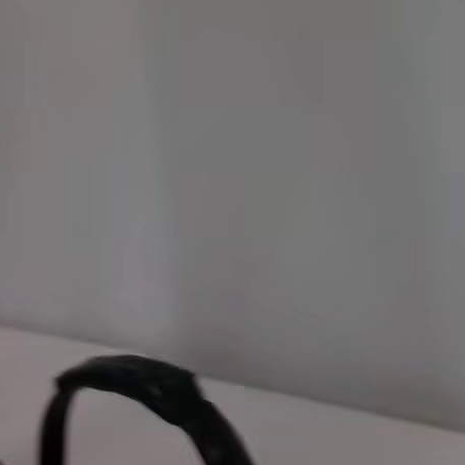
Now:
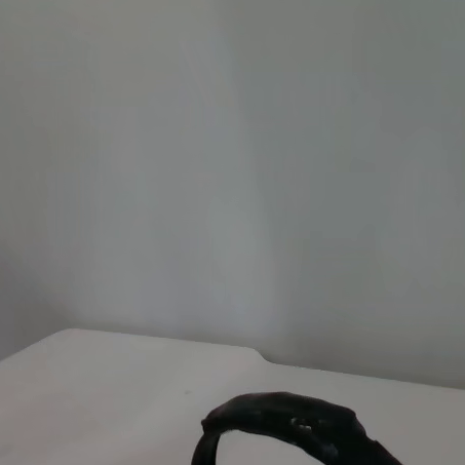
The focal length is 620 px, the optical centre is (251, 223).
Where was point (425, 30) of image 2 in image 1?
[329, 69]
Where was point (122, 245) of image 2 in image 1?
[20, 240]
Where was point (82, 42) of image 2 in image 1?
[8, 32]
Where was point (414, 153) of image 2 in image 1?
[308, 180]
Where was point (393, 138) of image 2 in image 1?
[291, 164]
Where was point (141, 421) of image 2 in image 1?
[8, 413]
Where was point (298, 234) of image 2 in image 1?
[195, 246]
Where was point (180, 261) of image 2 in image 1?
[77, 262]
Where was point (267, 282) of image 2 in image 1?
[160, 291]
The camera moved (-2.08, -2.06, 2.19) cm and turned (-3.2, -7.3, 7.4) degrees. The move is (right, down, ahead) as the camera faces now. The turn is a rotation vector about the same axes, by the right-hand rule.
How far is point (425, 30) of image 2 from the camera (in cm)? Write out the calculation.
In image 1: (329, 69)
Lens distortion: small
With the camera's turn undone = (329, 69) rotated by (3.2, 7.3, -7.4) degrees = (389, 13)
Parallax in x = 389 - 425 = -36 px
Pixels from centre = 389 - 251 = 138 px
Depth = (focal length × move right - pixels from centre × move ahead) / parallax = (620 × (-2.08) - 138 × 2.19) / (-36) = (-1289.6 - 302.22) / (-36) = -1591.82 / (-36) = 44.2 cm
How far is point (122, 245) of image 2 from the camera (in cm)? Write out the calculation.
In image 1: (20, 240)
Lens distortion: small
With the camera's turn undone = (20, 240) rotated by (3.2, 7.3, -7.4) degrees = (108, 229)
Parallax in y = 229 - 245 = -16 px
Pixels from centre = 229 - 223 = 6 px
Depth = (focal length × move down - pixels from centre × move ahead) / parallax = (620 × (-2.06) - 6 × 2.19) / (-16) = (-1277.2 - 13.14) / (-16) = -1290.34 / (-16) = 80.6 cm
